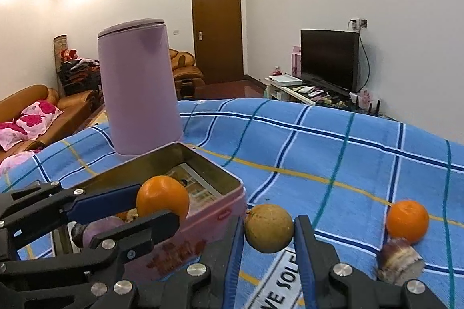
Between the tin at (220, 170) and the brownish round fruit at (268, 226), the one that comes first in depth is the brownish round fruit.
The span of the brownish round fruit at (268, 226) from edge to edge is 23 mm.
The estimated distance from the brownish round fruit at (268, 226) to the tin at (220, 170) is 161 mm.
